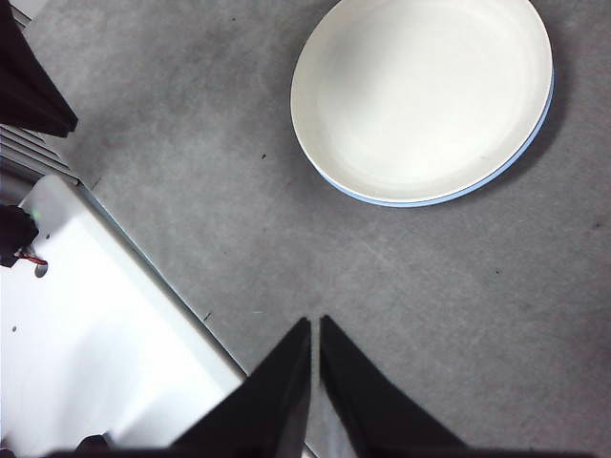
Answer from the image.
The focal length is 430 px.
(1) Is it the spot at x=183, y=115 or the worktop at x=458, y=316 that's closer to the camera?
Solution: worktop at x=458, y=316
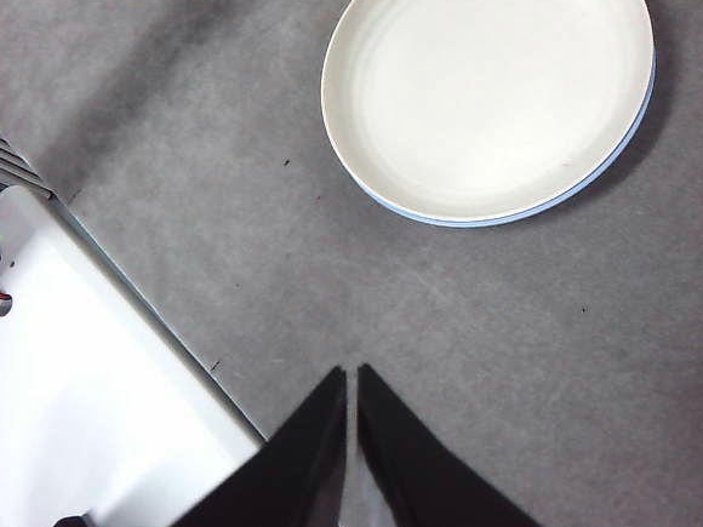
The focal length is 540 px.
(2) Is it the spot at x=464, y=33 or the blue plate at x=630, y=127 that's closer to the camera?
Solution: blue plate at x=630, y=127
